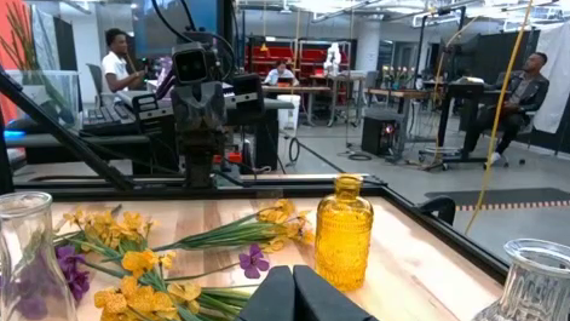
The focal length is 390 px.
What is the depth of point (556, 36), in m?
4.06
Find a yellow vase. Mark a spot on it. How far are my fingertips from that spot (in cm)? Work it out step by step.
Where the fingertips would meet: at (289, 284), depth: about 10.9 cm
Yellow vase: at (344, 210), depth: about 44.6 cm
Ahead = object depth - fingertip depth = 44.6 - 10.9 = 33.7 cm
Right of the fingertips: about 9.5 cm
Down from the fingertips: about -2.7 cm
Total distance = sqrt(ahead^2 + right^2 + down^2) = sqrt(33.7^2 + 9.5^2 + (-2.7)^2) = 35.1 cm
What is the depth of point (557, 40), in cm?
405.7
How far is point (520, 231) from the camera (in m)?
2.63
